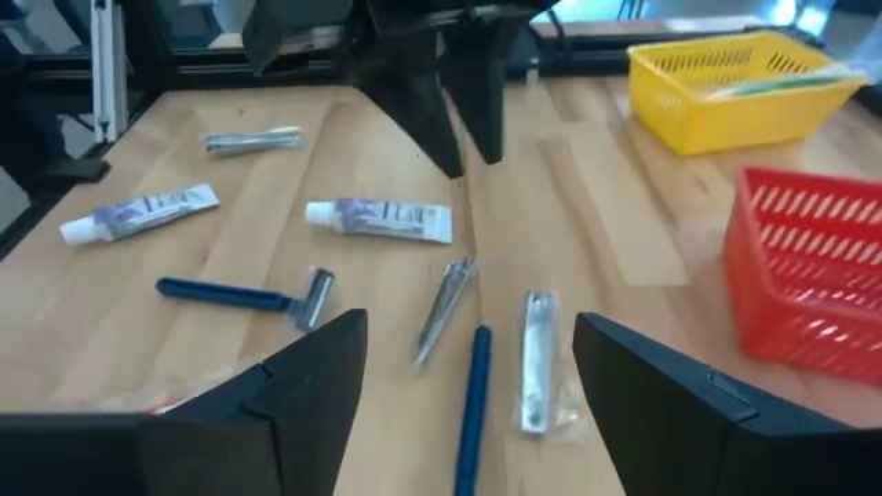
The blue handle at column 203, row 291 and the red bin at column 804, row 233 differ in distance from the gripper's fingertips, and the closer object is the blue handle.
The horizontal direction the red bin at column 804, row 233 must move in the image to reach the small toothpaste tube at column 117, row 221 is left.
